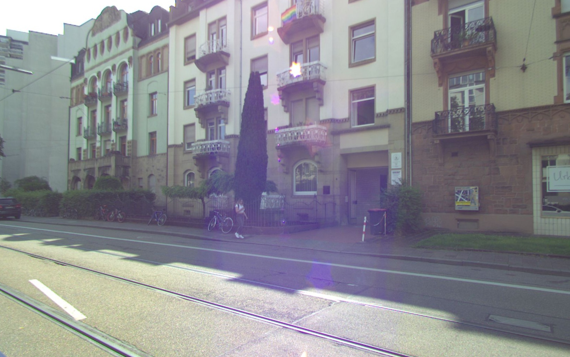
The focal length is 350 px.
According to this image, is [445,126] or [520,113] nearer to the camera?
[520,113]

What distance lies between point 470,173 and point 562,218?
142 inches

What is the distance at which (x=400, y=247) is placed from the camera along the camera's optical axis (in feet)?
37.4

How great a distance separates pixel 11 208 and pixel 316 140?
24.4 metres

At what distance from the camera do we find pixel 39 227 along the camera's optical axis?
19.8m

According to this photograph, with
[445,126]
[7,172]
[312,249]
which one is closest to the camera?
[312,249]

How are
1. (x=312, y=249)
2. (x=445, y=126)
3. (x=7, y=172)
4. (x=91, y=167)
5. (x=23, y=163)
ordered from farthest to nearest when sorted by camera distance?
(x=7, y=172)
(x=23, y=163)
(x=91, y=167)
(x=445, y=126)
(x=312, y=249)

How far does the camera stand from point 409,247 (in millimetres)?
11234

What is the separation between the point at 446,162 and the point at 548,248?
705cm

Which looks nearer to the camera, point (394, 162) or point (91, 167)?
point (394, 162)

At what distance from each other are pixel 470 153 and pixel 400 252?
306 inches

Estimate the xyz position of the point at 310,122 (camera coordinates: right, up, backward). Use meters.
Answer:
(1.51, 3.18, -20.68)

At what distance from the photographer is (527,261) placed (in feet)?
29.0

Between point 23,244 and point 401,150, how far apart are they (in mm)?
16092

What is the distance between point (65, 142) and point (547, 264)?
52301 mm

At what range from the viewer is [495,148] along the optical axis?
15.0m

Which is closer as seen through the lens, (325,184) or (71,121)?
(325,184)

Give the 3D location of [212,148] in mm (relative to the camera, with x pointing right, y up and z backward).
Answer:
(-4991, 2011, -24015)

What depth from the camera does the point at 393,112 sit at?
1758 centimetres

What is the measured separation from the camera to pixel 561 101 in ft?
45.6

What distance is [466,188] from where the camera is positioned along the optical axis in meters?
15.4

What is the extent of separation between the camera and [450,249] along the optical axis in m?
10.6

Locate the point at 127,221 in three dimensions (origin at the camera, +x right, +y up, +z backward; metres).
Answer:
(-9.77, -2.59, -21.39)
